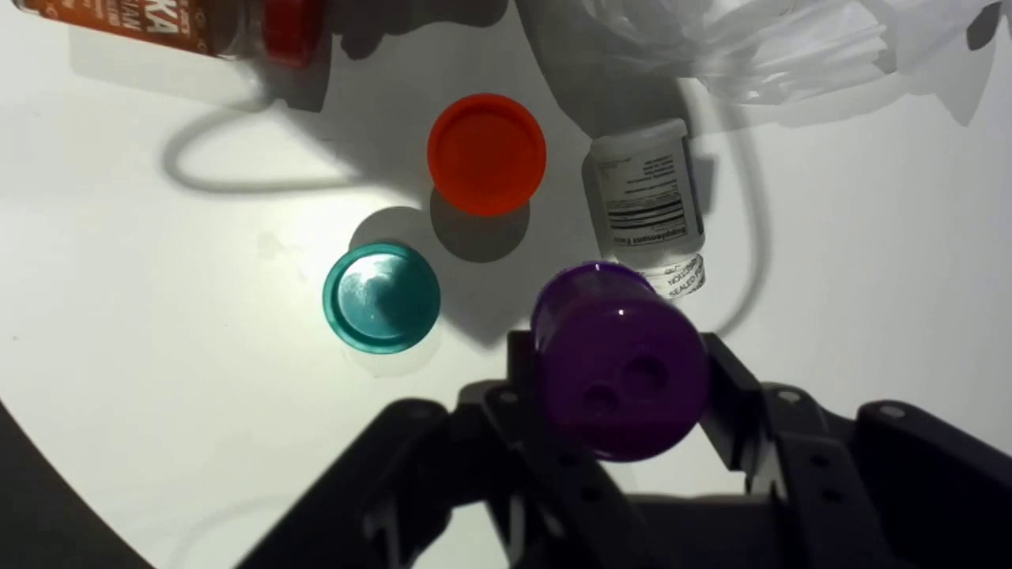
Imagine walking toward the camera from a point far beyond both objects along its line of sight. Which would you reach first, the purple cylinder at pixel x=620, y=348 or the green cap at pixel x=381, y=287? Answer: The green cap
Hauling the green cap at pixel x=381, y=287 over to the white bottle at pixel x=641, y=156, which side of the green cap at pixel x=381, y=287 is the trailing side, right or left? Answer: Left
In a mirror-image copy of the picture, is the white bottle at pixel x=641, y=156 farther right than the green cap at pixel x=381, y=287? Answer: No
